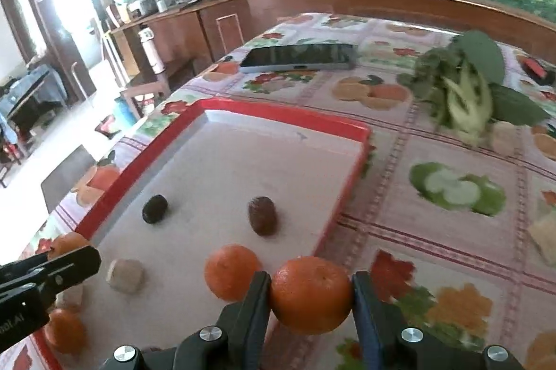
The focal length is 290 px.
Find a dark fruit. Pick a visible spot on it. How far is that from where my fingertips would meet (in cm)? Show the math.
Where the fingertips would meet: pixel (309, 285), depth: about 12.9 cm
Dark fruit: pixel (261, 210), depth: about 20.3 cm
Forward = object depth - fingertip depth = 20.3 - 12.9 = 7.4 cm
Right of the fingertips: about -3.3 cm
Down from the fingertips: about -3.2 cm
Total distance = sqrt(forward^2 + right^2 + down^2) = sqrt(7.4^2 + (-3.3)^2 + (-3.2)^2) = 8.7 cm
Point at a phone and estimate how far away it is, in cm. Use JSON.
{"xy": [311, 54], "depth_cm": 38.0}
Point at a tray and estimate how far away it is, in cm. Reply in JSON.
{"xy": [224, 153], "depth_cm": 27.3}
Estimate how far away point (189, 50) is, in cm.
127.4
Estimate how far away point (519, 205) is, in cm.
19.6
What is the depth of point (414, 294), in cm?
17.0
